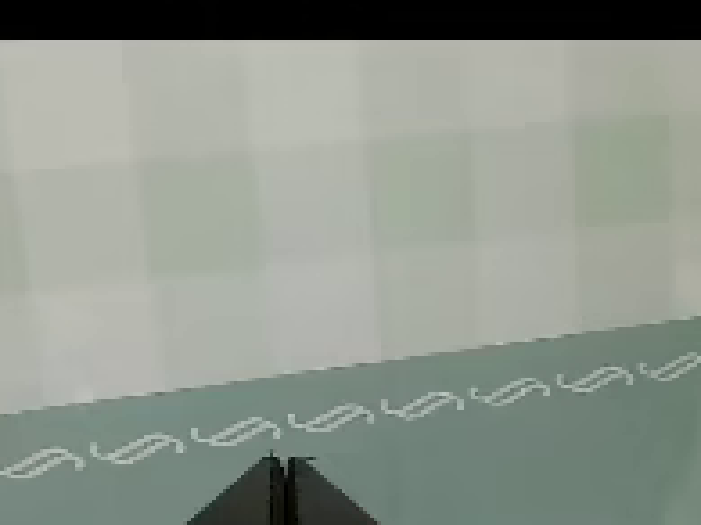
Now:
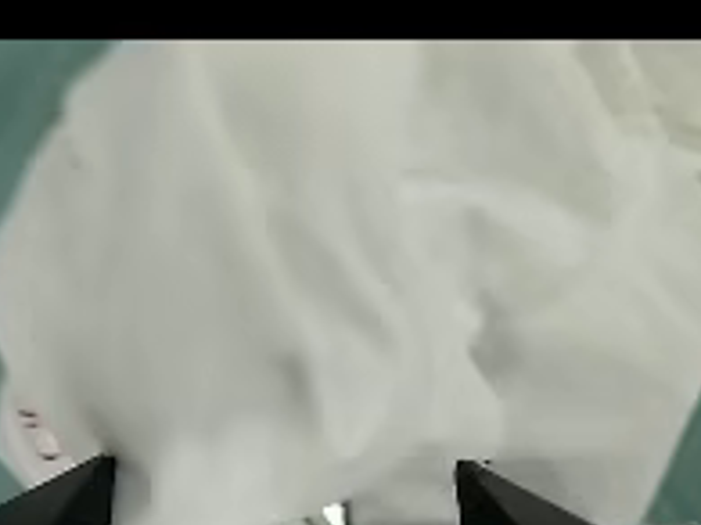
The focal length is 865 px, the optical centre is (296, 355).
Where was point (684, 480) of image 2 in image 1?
out of view
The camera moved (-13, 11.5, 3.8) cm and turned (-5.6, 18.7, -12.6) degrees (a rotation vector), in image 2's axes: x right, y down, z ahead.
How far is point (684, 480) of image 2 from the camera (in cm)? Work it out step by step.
In image 1: out of view, so can't triangulate
Depth ≈ 42.3 cm
